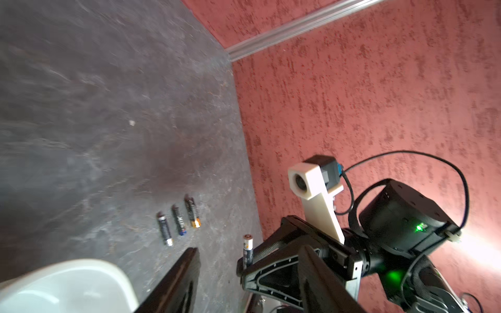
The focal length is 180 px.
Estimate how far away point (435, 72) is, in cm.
52.7
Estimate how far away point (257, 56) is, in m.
0.69
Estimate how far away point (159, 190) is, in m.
0.26
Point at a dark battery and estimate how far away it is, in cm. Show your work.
Pixel: (192, 209)
Edge pixels: (188, 196), (196, 227)
Span in pixels = sqrt((196 - 188)^2 + (227 - 196)^2) = 32 px
Actual span ≈ 5.4 cm
Distance from the camera = focal length * actual span / span in pixels = 180 * 5.4 / 32 = 30.4 cm
